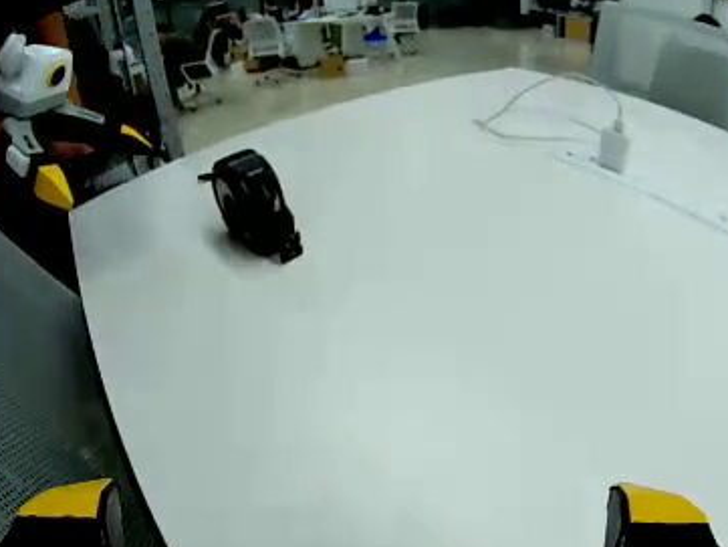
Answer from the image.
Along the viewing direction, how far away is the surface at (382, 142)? 22.1 in from the camera.
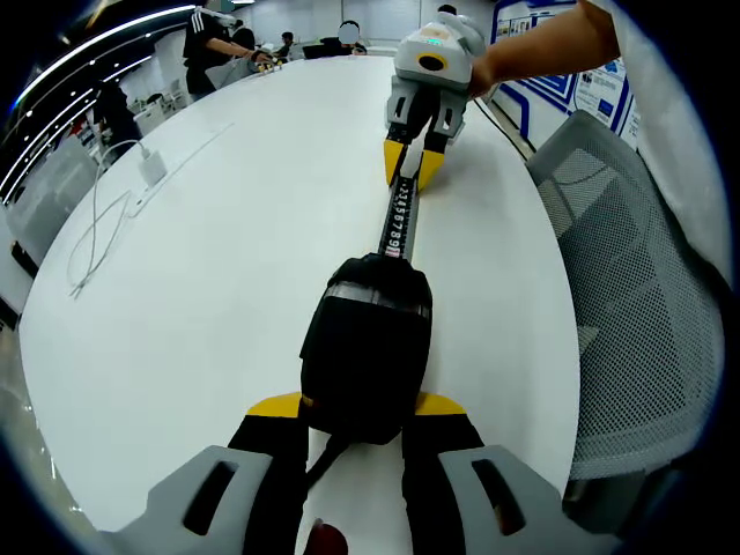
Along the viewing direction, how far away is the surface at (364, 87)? 20.6 in from the camera.
